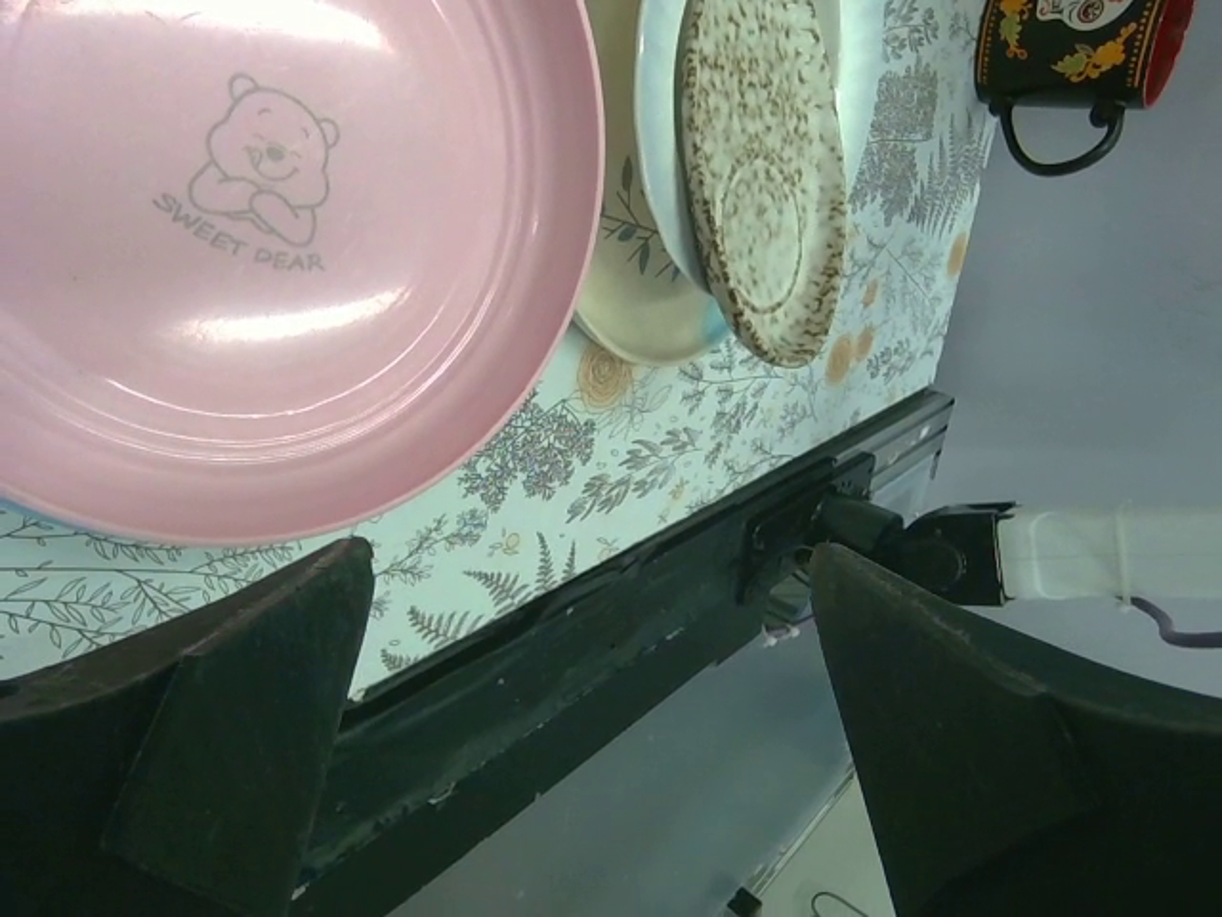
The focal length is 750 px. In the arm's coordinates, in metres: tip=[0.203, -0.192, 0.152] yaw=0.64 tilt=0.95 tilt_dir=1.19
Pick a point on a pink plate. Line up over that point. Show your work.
Pink plate: pixel (298, 224)
Going straight down, the gripper lands at: (287, 415)
Error right in the picture ≈ 0.014 m
Error up in the picture ≈ 0.052 m
Picture right, in the arm's axes = (cos(yaw), sin(yaw)) = (cos(0.64), sin(0.64)) = (0.802, 0.597)
Picture up, in the arm's axes = (-sin(yaw), cos(yaw)) = (-0.597, 0.802)
Move = error right × picture right + error up × picture up = 0.014 × (0.802, 0.597) + 0.052 × (-0.597, 0.802) = (-0.020, 0.050) m
Goal = tip + move = (0.203, -0.192) + (-0.020, 0.050) = (0.183, -0.142) m
Length of the move = √((-0.020)² + 0.050²) = 0.054 m
Lined up before moving (within 0.02 m)? 0.054 ≥ 0.02, so no
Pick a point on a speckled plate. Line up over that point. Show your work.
Speckled plate: pixel (757, 96)
Going straight down, the gripper lands at: (287, 415)
Error right in the picture ≈ 0.208 m
Error up in the picture ≈ 0.087 m
Picture right, in the arm's axes = (cos(yaw), sin(yaw)) = (cos(0.64), sin(0.64)) = (0.802, 0.597)
Picture up, in the arm's axes = (-sin(yaw), cos(yaw)) = (-0.597, 0.802)
Move = error right × picture right + error up × picture up = 0.208 × (0.802, 0.597) + 0.087 × (-0.597, 0.802) = (0.115, 0.194) m
Goal = tip + move = (0.203, -0.192) + (0.115, 0.194) = (0.318, 0.002) m
Length of the move = √(0.115² + 0.194²) = 0.226 m
Lined up before moving (within 0.02 m)? 0.226 ≥ 0.02, so no
